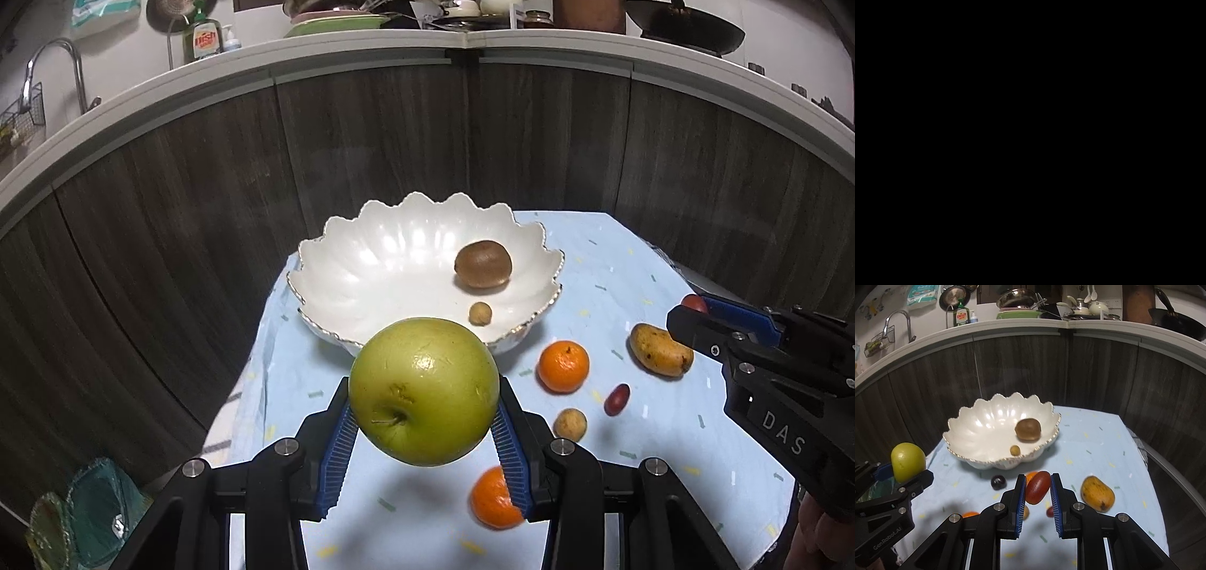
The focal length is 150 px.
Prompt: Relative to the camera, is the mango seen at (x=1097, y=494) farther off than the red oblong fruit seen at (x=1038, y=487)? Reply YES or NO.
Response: YES

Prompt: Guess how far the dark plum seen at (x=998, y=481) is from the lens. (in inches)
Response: 10.1 inches

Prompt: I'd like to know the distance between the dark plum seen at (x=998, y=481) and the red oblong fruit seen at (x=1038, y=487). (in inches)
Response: 6.8 inches

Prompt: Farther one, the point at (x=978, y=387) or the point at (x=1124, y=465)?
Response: the point at (x=978, y=387)

